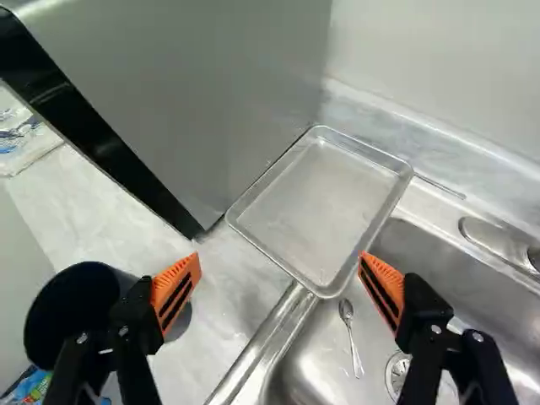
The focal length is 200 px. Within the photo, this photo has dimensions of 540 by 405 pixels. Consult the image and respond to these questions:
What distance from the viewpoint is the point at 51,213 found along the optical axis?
1.333ft

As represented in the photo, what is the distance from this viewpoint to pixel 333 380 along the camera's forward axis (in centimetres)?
43.1

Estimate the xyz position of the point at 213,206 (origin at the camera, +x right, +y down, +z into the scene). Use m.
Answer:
(-0.104, -0.009, 0.324)

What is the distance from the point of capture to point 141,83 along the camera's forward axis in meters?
0.155

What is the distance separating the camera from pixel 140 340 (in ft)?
0.332

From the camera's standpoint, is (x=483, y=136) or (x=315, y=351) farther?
(x=315, y=351)

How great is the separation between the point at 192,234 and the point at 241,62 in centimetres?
24.7

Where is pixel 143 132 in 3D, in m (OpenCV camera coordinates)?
(-0.119, -0.070, 0.175)

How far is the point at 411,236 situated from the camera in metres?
0.392

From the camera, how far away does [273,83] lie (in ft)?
0.916

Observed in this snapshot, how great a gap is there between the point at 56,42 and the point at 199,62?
0.101m

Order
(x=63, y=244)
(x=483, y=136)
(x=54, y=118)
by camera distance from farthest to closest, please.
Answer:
(x=63, y=244)
(x=483, y=136)
(x=54, y=118)

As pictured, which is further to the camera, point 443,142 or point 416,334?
point 443,142

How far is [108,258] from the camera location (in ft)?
1.184

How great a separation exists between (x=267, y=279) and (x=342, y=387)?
31.9 cm

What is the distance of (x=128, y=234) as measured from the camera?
37.9 cm

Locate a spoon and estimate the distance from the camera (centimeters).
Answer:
[352, 338], 46.6 centimeters

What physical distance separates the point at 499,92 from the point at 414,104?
0.115 meters
